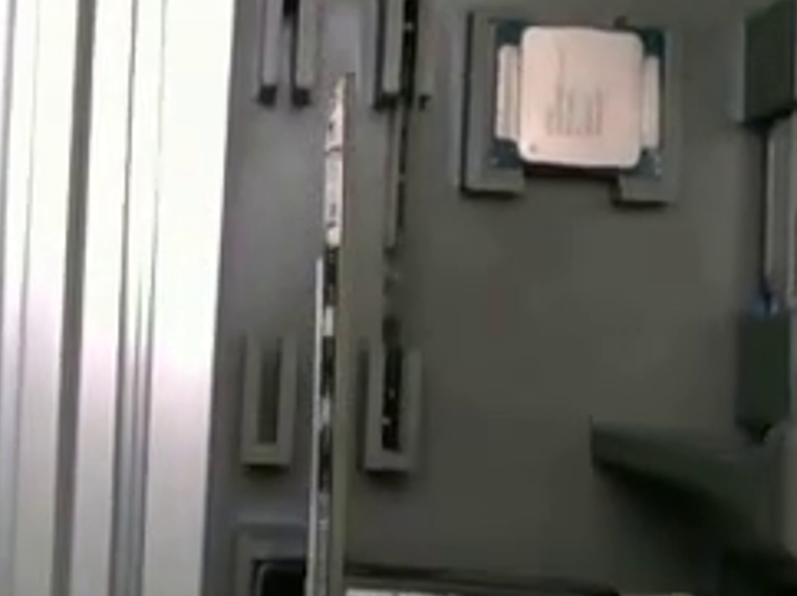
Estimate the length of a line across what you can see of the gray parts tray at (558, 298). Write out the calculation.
Real size ≈ 15.8 cm
Opposite edges: (222, 296), (735, 325)
Apparent size = √((735 - 222)² + (325 - 296)²) = 514 px
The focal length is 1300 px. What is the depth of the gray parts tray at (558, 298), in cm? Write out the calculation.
Distance from the camera = focal length · real size / apparent size = 1300 · 15.8 / 514 = 40.0 cm
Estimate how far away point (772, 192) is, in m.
0.389
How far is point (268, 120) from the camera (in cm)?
40.4
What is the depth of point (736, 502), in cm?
28.5
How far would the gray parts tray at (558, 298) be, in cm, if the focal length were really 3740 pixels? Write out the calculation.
Distance from the camera = focal length · real size / apparent size = 3740 · 15.8 / 514 = 115.0 cm
